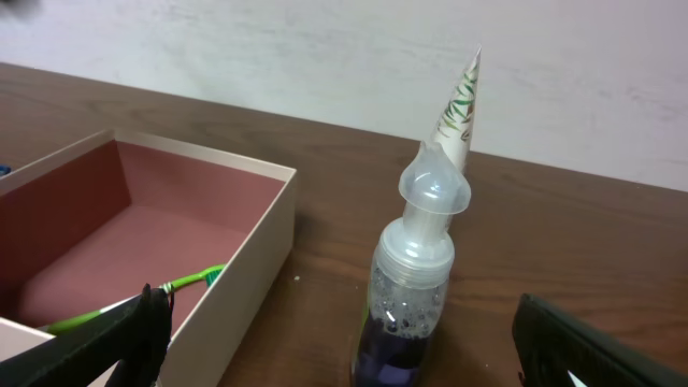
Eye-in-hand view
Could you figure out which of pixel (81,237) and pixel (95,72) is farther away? pixel (95,72)
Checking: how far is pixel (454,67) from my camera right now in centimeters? 52.5
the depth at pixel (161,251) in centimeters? 32.8
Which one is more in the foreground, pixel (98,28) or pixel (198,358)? pixel (198,358)
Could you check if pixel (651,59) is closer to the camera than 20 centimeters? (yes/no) No.
